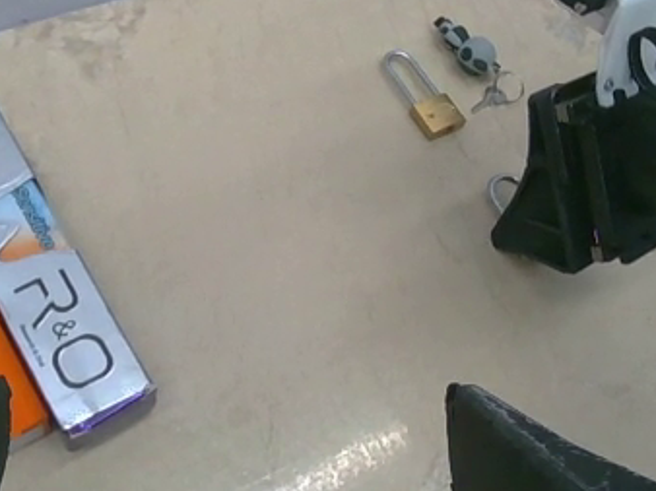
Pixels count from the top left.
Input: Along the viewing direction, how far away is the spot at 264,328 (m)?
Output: ~0.42 m
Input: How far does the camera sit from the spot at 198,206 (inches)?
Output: ~18 in
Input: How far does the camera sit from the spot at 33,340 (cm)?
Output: ~34 cm
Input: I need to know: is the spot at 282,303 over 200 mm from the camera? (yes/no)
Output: Yes
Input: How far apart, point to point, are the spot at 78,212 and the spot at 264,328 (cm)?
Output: ~13 cm
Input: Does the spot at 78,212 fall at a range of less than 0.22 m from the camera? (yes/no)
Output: No
